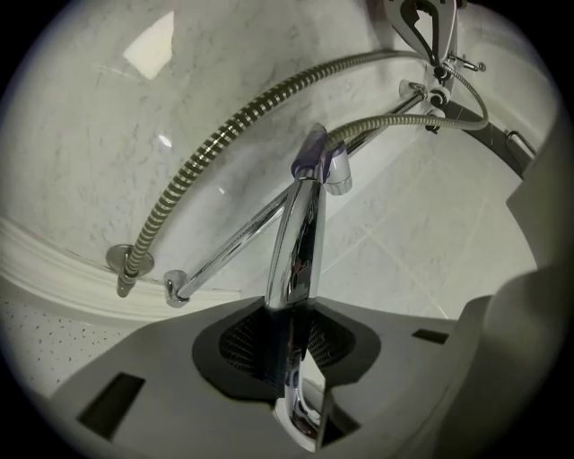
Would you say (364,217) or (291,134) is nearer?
(291,134)

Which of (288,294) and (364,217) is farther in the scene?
(364,217)

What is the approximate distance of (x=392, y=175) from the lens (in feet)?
1.13

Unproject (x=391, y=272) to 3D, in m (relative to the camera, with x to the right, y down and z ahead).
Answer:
(0.247, 0.106, 0.257)

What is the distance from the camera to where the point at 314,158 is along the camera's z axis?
0.11 m

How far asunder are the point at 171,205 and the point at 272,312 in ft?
0.38

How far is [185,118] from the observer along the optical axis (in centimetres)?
8.6

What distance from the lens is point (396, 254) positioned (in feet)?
0.88

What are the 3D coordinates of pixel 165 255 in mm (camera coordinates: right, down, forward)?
(-189, 44, 173)

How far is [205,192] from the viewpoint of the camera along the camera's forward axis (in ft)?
0.50

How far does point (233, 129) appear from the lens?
3.44 inches

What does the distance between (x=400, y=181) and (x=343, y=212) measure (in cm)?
21.2

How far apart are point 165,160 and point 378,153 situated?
42.1 centimetres

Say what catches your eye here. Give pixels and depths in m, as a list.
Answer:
- wall rail (234, 247): 0.167 m

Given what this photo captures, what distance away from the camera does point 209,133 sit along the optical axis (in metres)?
0.11

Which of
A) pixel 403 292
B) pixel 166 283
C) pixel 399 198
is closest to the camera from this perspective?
pixel 166 283

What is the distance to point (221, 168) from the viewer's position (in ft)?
0.47

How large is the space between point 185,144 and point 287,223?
4.90 inches
